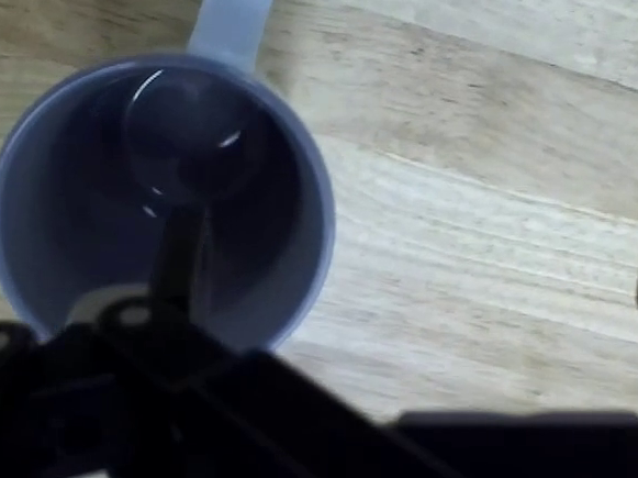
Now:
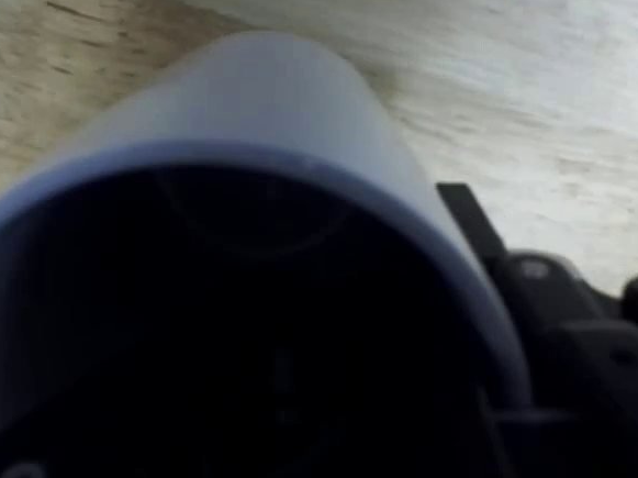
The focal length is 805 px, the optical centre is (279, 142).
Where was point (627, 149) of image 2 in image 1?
[375, 22]
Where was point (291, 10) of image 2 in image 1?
out of view
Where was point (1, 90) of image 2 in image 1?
out of view
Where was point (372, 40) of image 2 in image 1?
out of view
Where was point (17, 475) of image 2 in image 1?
on the gripper
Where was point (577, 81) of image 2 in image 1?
out of view
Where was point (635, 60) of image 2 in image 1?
out of view
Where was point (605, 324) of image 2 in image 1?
on the gripper
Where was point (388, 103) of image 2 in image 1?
out of view
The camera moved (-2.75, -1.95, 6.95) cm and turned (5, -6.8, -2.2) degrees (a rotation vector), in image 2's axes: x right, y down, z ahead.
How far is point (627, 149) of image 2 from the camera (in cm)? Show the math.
In image 1: (375, 22)
Lens distortion: small
With the camera's turn undone = (375, 22) rotated by (-5, 6.8, 2.2) degrees = (476, 97)
Parallax in x = 476 - 627 = -151 px
Pixels from centre = 476 - 279 = 197 px
Depth = (focal length * move right - pixels from centre * move ahead) / parallax = (805 * (-2.75) - 197 * 6.95) / (-151) = (-2213.75 - 1369.15) / (-151) = -3582.9 / (-151) = 23.7 cm
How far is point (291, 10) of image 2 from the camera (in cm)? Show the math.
In image 1: out of view, so can't triangulate
Estimated depth ~ 24.3 cm
